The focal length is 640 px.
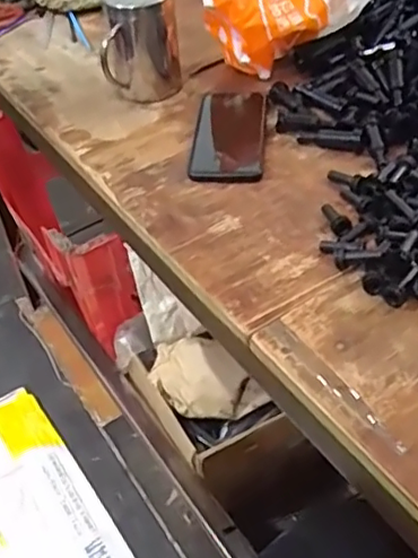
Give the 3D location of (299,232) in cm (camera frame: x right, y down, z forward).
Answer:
(8.0, -4.2, 56.3)

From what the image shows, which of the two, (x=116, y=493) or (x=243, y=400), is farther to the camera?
(x=116, y=493)

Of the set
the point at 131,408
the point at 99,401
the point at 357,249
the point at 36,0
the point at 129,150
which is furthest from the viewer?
the point at 99,401

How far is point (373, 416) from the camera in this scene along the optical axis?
43.7 centimetres

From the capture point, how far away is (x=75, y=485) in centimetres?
119.6

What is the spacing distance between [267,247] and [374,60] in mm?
280

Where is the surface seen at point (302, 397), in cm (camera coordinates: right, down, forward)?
(6.5, 8.2, 45.3)

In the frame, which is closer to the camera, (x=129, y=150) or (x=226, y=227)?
(x=226, y=227)

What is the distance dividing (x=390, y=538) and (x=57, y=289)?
999 millimetres

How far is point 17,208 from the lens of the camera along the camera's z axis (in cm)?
127.0

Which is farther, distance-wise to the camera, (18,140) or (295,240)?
(18,140)

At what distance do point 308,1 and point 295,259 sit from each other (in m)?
0.315

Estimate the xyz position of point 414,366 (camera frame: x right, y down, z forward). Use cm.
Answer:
(14.6, 6.2, 46.3)

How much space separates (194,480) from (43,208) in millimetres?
629

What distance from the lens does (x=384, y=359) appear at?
0.468m

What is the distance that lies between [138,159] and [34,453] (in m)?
0.774

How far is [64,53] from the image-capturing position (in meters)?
0.847

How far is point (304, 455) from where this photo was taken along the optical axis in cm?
105.6

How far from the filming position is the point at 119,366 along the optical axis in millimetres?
1157

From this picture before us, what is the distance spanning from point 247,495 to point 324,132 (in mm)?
648

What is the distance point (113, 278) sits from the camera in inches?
40.88

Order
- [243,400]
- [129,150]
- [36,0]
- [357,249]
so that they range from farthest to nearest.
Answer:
[243,400] > [36,0] > [129,150] > [357,249]

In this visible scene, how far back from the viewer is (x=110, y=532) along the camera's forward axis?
1158 mm
